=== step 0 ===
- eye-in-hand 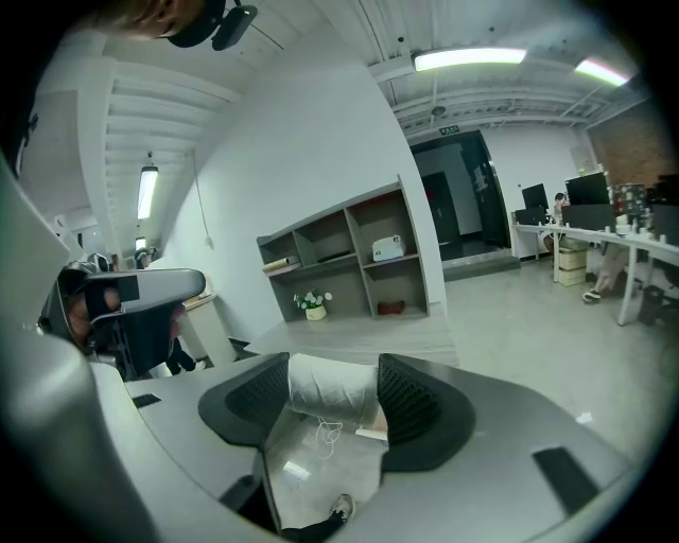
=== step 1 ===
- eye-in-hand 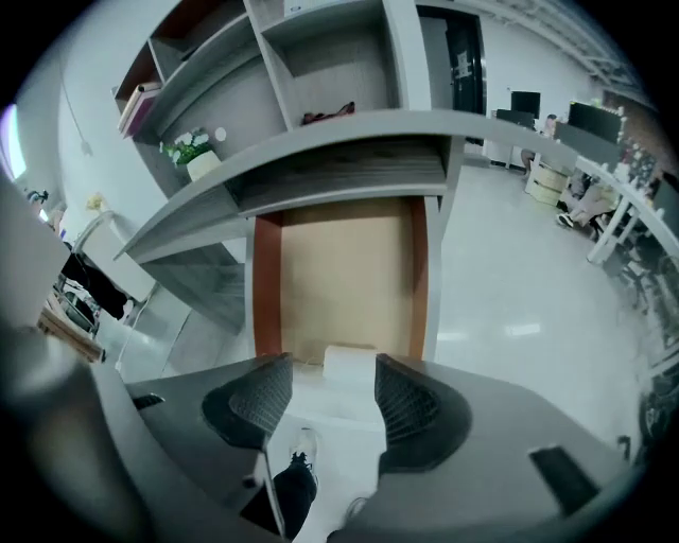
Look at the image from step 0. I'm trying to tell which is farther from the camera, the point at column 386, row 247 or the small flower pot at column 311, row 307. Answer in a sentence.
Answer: Measured from the camera, the farther of the point at column 386, row 247 and the small flower pot at column 311, row 307 is the small flower pot at column 311, row 307.
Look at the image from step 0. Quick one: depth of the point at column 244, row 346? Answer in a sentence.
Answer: The z-distance from the camera to the point at column 244, row 346 is 63.8 inches.
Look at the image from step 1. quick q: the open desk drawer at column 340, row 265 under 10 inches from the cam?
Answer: yes
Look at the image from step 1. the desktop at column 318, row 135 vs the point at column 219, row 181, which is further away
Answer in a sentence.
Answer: For the desktop at column 318, row 135 versus the point at column 219, row 181, the deeper object is the point at column 219, row 181.
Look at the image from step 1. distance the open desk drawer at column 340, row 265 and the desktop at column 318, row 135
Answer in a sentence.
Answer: The actual distance between the open desk drawer at column 340, row 265 and the desktop at column 318, row 135 is close to 5.4 inches.
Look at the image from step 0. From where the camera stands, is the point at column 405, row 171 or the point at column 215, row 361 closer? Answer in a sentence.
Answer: Of the point at column 405, row 171 and the point at column 215, row 361, the shallower in depth is the point at column 405, row 171.
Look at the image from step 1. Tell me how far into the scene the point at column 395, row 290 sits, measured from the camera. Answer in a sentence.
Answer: Relative to the camera, the point at column 395, row 290 sits at a depth of 6.6 inches.
